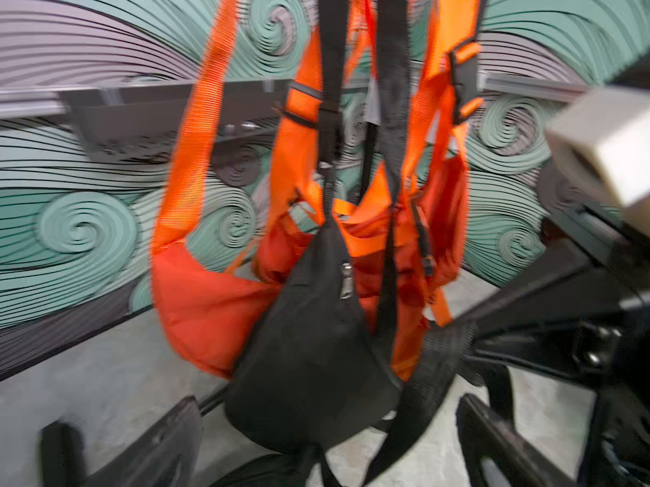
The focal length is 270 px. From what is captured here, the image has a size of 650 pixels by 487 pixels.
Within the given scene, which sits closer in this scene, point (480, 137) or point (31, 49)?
point (31, 49)

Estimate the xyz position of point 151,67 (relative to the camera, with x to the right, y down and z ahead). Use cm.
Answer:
(-29.3, -27.9, 47.2)

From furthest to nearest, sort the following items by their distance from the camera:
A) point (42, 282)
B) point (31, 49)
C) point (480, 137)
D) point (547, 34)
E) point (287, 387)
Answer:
point (480, 137) → point (547, 34) → point (42, 282) → point (31, 49) → point (287, 387)

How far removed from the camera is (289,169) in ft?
0.925

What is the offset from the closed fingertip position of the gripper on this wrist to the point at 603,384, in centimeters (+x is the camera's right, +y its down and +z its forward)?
(14.4, 1.7, 4.4)

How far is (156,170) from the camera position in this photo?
0.539m

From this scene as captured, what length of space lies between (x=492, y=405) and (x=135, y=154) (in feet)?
1.517

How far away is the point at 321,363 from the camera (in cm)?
26.8

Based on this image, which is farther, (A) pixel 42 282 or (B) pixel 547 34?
(B) pixel 547 34

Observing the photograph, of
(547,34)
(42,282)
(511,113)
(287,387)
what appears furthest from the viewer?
(511,113)

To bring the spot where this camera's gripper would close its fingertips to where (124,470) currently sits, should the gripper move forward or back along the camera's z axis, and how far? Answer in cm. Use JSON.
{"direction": "back", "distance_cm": 3.3}

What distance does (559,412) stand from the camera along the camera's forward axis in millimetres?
448

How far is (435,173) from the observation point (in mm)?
318

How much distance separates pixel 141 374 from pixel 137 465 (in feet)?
1.748

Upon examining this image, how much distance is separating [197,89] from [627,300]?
26.6cm

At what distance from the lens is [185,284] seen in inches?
10.45

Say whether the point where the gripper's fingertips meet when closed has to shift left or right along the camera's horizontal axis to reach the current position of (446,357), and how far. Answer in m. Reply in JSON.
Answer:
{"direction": "right", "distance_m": 0.068}

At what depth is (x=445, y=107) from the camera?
0.285m

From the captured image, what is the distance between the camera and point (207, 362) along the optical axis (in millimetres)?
282

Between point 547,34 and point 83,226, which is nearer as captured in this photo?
point 83,226

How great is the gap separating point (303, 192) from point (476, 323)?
0.193 m

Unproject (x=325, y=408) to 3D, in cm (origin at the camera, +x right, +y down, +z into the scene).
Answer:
(0.1, 16.9, 29.6)

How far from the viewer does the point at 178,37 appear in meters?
0.480

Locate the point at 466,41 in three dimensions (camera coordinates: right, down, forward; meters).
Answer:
(0.131, -0.174, 0.253)

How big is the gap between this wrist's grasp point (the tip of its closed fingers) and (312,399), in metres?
0.215

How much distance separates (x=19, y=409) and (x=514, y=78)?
1071 millimetres

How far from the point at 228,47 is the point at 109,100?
34.2cm
